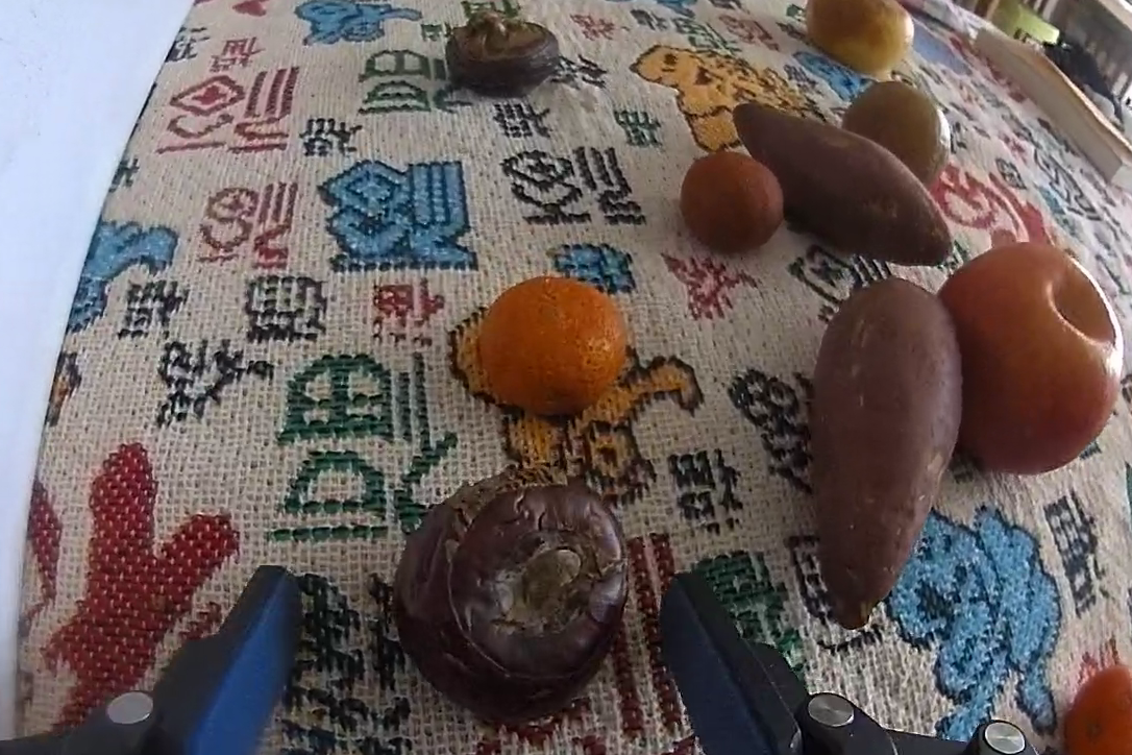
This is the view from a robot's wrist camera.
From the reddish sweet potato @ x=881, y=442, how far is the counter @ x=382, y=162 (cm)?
16.6 centimetres
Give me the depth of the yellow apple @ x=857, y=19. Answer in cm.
The camera is 26.0 centimetres from the yellow apple @ x=857, y=19.
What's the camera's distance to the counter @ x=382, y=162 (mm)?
Roughly 197 millimetres.
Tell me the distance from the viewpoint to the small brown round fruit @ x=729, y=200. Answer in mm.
It's 170 millimetres away.
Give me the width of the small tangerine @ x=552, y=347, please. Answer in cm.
It measures about 3.5 centimetres.
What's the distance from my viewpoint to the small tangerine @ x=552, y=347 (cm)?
That's 13.5 centimetres.
